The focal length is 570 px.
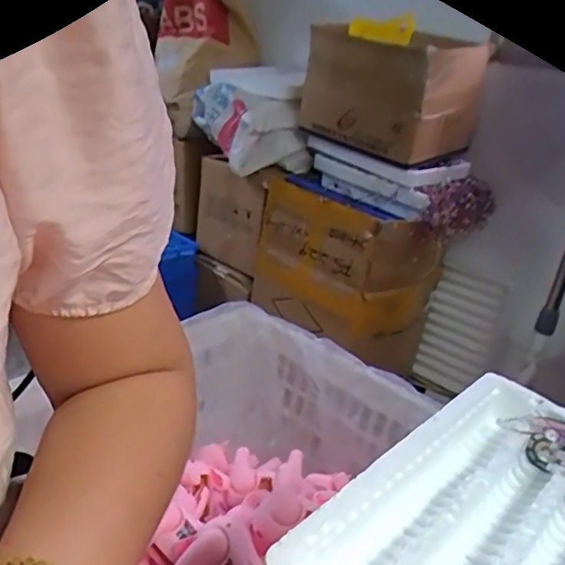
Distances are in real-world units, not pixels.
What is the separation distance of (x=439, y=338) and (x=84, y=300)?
1.595 metres

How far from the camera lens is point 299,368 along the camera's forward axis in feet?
3.747

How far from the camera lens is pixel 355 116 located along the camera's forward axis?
1.361m

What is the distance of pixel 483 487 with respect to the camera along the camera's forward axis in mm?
314

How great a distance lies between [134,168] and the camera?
21.8 cm

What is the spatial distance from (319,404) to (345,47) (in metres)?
0.838

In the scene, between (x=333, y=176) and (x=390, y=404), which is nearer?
(x=390, y=404)

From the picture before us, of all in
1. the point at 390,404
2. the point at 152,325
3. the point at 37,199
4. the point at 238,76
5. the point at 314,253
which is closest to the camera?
the point at 37,199

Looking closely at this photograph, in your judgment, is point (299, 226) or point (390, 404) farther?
point (299, 226)

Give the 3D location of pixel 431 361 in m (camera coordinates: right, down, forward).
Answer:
(0.460, 0.245, 1.769)

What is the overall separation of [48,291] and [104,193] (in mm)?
51

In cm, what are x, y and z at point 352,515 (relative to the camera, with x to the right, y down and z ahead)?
(3.4, 11.2, 27.6)

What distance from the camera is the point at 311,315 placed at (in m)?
1.501

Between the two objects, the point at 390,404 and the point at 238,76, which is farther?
the point at 238,76

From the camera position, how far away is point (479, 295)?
1573mm

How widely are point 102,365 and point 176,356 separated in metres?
0.042

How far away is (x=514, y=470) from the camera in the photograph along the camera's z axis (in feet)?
1.189

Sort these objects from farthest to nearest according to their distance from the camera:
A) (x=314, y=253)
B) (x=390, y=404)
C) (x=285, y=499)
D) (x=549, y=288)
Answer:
(x=314, y=253) > (x=549, y=288) > (x=390, y=404) > (x=285, y=499)

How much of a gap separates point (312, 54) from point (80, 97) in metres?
1.309

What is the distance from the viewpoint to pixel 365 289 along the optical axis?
1.369 meters

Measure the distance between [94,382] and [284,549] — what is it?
0.124 metres

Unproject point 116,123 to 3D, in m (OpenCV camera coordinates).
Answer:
(-0.059, -0.057, 0.204)

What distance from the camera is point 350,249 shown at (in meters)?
1.376
